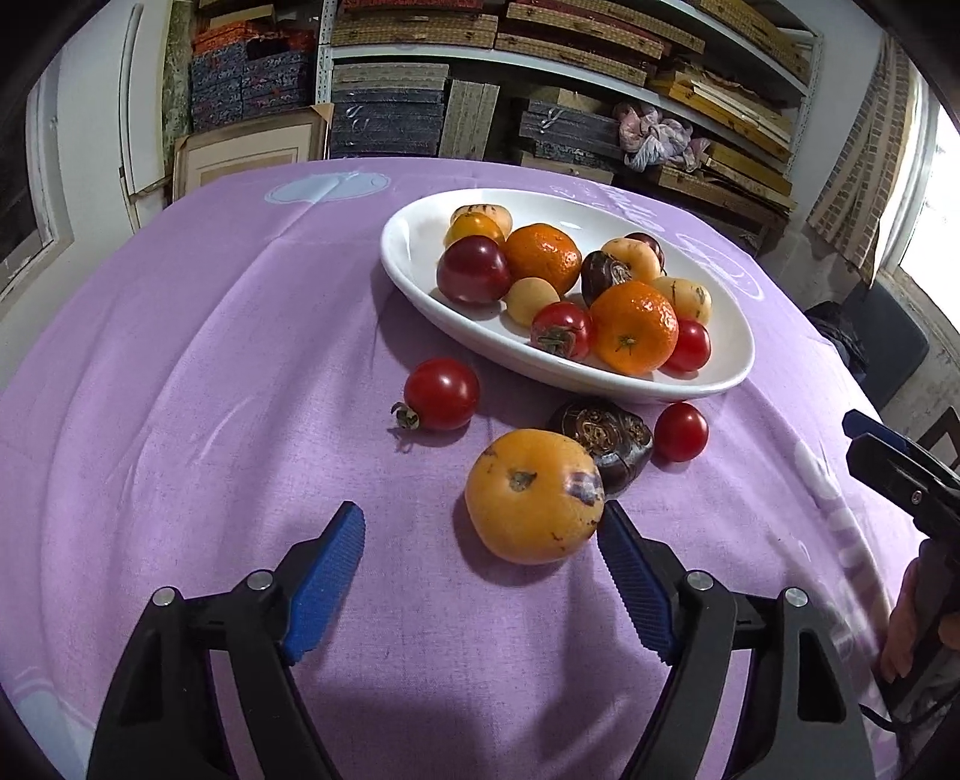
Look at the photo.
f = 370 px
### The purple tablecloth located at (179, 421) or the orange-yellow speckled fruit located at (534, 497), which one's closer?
orange-yellow speckled fruit

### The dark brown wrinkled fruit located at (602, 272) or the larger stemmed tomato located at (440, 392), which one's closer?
larger stemmed tomato

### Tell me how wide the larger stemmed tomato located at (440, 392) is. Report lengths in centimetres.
3.1

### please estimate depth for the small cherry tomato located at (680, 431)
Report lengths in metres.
0.151

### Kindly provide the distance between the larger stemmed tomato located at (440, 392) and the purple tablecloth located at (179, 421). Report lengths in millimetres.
134

